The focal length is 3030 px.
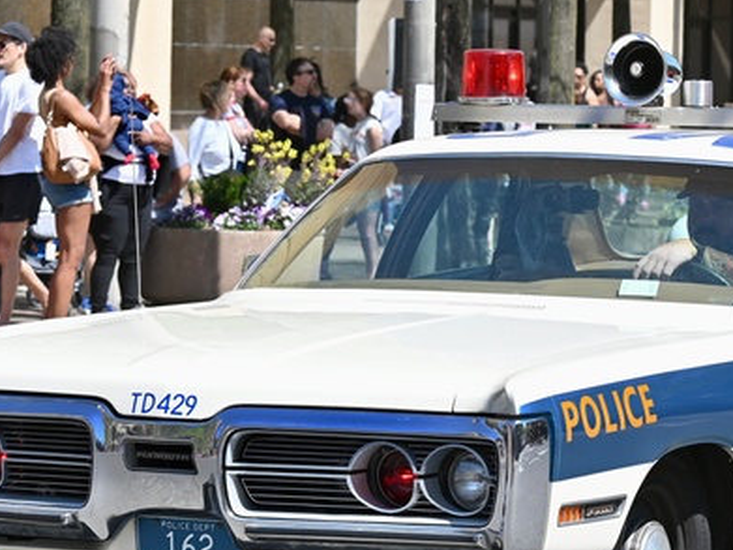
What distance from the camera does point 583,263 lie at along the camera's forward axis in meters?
8.94

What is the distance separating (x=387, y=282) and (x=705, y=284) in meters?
0.97

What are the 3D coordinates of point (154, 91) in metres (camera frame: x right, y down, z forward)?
(-3.16, -2.74, 45.50)

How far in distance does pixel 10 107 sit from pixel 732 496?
1013cm

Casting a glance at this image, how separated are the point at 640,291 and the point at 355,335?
1068mm

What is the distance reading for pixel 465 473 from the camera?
7303 millimetres

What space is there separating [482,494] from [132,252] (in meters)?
11.8

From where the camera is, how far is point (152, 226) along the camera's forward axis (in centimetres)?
2092

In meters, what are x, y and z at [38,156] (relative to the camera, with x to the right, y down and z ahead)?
(-1.92, -0.69, 17.91)

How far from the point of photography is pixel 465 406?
7230 millimetres

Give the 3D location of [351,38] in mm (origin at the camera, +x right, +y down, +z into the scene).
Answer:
(-247, -3927, 50475)

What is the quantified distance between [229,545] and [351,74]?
142ft

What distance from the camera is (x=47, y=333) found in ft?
27.5

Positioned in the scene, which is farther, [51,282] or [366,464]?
[51,282]

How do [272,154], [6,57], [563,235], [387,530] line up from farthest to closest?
1. [272,154]
2. [6,57]
3. [563,235]
4. [387,530]

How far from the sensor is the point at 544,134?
9.33m

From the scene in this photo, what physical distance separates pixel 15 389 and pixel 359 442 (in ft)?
3.19

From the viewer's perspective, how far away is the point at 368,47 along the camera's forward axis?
165 feet

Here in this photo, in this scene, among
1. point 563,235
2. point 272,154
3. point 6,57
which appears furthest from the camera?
point 272,154

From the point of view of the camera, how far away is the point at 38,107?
17.9 metres

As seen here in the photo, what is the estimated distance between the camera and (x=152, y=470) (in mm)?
7593

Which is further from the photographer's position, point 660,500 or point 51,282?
point 51,282

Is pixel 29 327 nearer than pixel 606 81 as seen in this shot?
Yes
